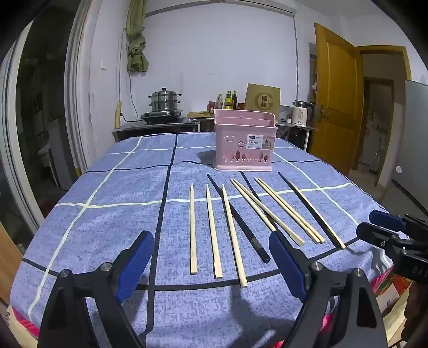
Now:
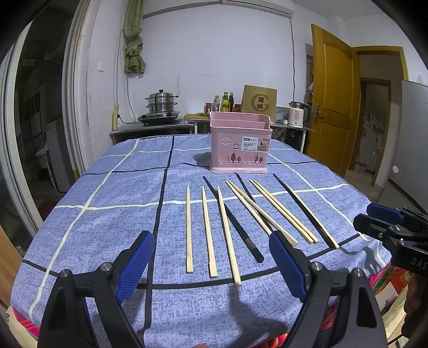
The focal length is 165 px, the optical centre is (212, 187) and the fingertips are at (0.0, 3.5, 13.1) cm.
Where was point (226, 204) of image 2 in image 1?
[231, 203]
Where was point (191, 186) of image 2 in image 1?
[195, 184]
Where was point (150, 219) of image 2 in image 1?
[152, 217]
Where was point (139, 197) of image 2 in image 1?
[141, 195]
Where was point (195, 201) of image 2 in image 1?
[199, 200]
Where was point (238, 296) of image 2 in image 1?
[244, 298]
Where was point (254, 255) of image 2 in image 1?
[260, 256]
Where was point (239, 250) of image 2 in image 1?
[245, 250]
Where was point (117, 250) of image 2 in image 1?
[119, 249]
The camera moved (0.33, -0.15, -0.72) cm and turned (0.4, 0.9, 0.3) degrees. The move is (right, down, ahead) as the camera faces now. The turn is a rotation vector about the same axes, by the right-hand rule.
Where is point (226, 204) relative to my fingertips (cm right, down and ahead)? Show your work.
In image 1: (231, 203)
Lens distortion: small
Without the rotation = (231, 203) rotated by (-0.4, -0.9, -0.3) degrees = (228, 204)
Disparity in x = 228 - 226 = 2 px, too small to triangulate
Depth by eye ≈ 27.9 cm
Right of the camera = (x - centre x) * depth / focal length = (226 - 212) * 27.9 / 165 = 2.4 cm
Down from the camera = (y - centre y) * depth / focal length = (204 - 187) * 27.9 / 165 = 2.9 cm
Offset = (right, down, depth) - fingertips = (2.4, 2.9, 27.9) - (0.0, 3.5, 13.1) = (2.4, -0.6, 14.8) cm
Would the fingertips close on that exact spot? no
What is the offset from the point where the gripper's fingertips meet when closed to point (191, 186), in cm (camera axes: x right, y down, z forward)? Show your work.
In image 1: (195, 184)
Lens distortion: small
Without the rotation = (195, 184) rotated by (-0.4, -0.9, -0.3) degrees = (192, 185)
Disparity in x = 192 - 191 = 1 px, too small to triangulate
Depth by eye ≈ 33.1 cm
Right of the camera = (x - centre x) * depth / focal length = (191 - 212) * 33.1 / 165 = -4.2 cm
Down from the camera = (y - centre y) * depth / focal length = (186 - 187) * 33.1 / 165 = -0.2 cm
Offset = (right, down, depth) - fingertips = (-4.2, -0.2, 33.1) - (0.0, 3.5, 13.1) = (-4.2, -3.7, 20.0) cm
Would the fingertips close on that exact spot? no
